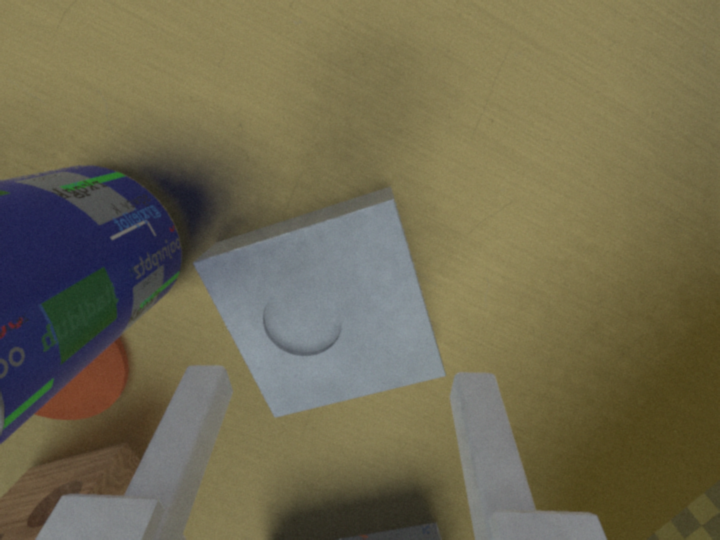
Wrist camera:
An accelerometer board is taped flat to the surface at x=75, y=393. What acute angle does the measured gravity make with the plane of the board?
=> Around 90 degrees.
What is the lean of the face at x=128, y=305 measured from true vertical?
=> Around 0 degrees.
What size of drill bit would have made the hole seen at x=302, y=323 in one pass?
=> Around 4 centimetres.
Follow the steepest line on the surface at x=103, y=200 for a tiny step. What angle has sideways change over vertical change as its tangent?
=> Around 0 degrees.
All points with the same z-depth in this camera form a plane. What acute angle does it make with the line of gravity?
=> Around 67 degrees.
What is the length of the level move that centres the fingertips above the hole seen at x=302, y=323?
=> Around 2 centimetres.
